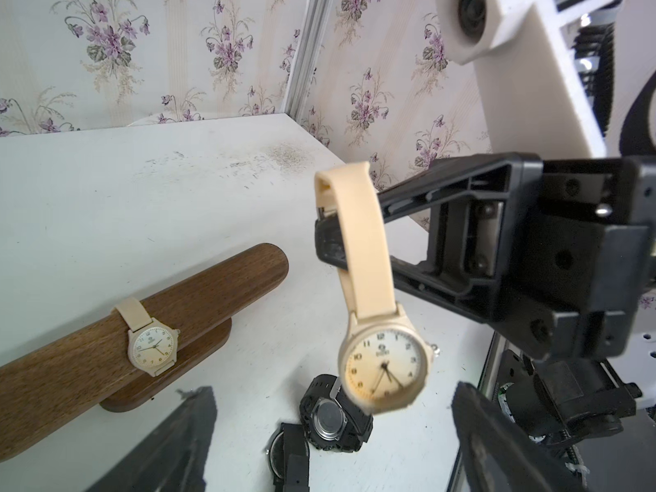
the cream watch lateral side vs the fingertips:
left
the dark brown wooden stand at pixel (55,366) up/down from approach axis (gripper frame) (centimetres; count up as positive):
-6.4
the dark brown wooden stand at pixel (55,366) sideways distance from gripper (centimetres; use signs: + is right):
-18.8
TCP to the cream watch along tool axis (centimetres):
9.5
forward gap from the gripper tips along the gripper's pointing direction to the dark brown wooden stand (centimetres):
6.7
